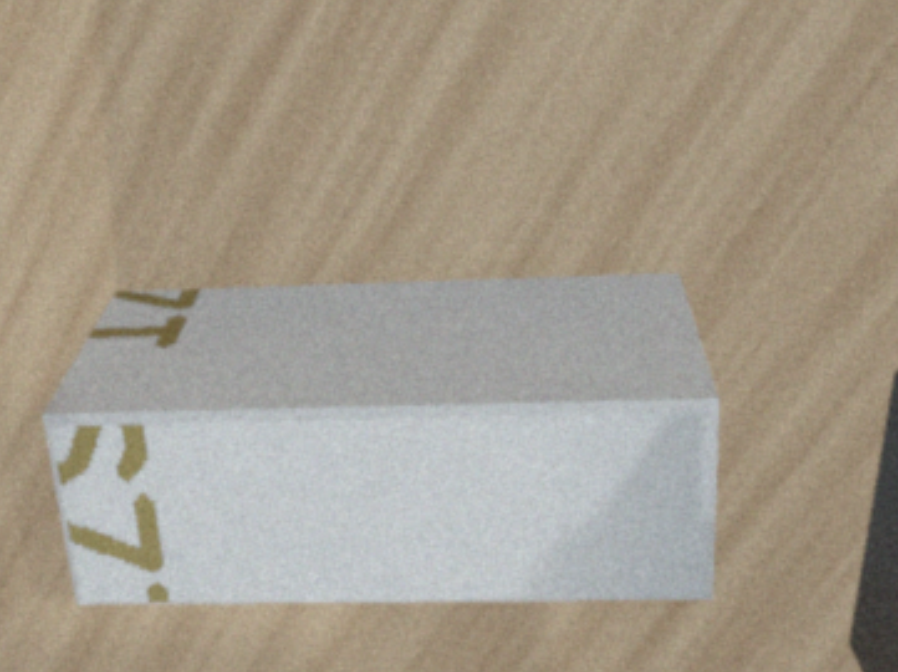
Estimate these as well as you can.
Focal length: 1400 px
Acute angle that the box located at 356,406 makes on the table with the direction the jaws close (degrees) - 2°
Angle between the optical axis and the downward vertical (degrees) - 26°
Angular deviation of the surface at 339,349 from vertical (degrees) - 0°
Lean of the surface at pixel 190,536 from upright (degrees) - 90°
